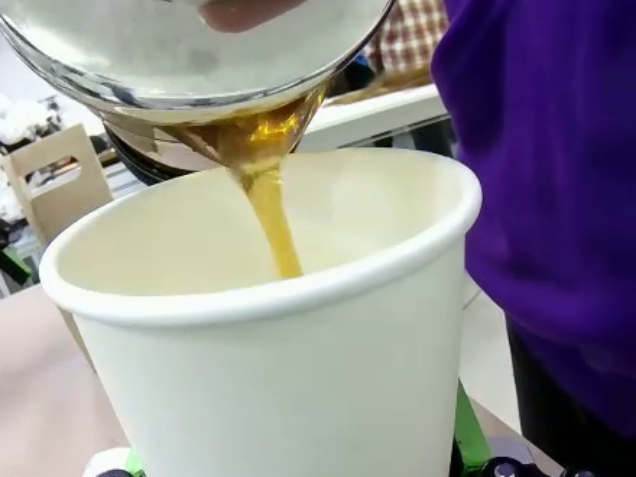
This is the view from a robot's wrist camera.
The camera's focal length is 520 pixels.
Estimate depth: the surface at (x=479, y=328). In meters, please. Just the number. 1.866
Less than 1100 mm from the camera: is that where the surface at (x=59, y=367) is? Yes
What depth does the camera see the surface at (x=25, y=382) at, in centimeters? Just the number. 48.2
